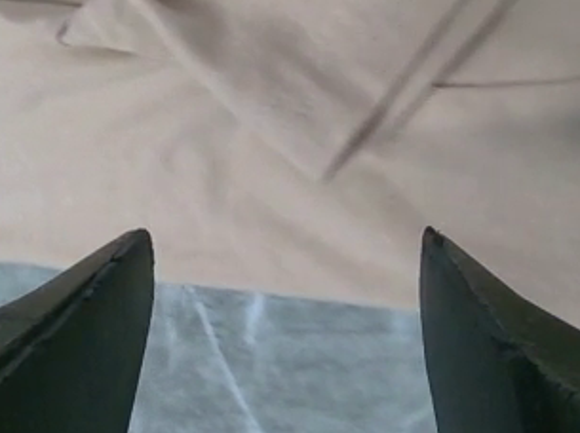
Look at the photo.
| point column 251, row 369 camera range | 28.2 centimeters |
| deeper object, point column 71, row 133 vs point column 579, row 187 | Point column 71, row 133 |
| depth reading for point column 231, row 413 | 30.2 centimeters |
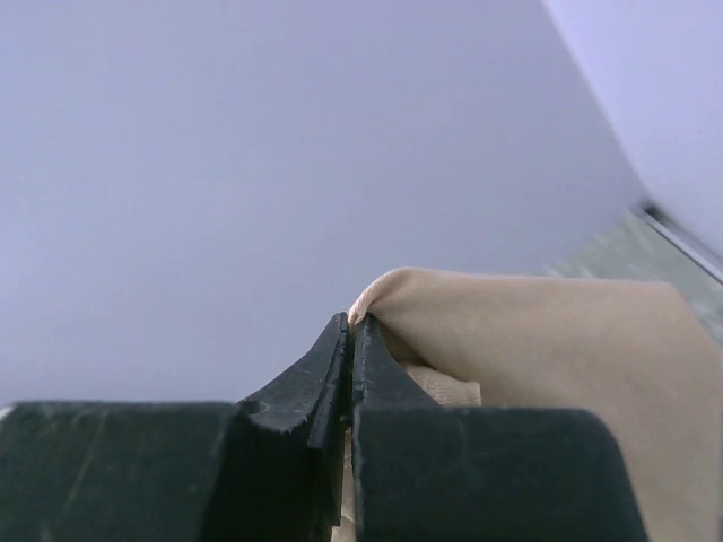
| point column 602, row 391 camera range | 14.8 centimeters |
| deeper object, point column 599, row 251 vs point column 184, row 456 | Point column 599, row 251 |
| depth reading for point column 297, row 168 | 64.9 centimeters |
